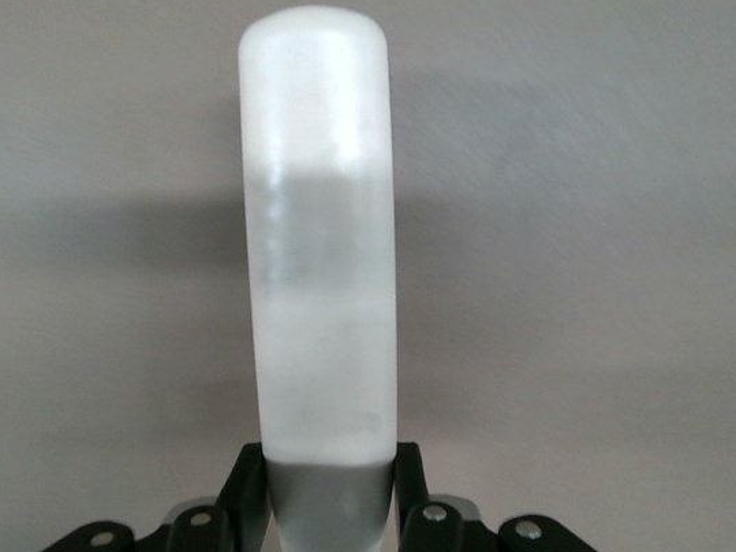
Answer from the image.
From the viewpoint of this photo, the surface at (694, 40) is 19 centimeters away.
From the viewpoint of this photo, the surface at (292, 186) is 13 centimeters away.
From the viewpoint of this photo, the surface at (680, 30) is 19 centimeters away.
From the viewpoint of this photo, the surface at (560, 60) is 20 centimeters away.
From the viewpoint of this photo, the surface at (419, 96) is 20 centimeters away.
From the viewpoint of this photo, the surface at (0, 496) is 24 centimeters away.
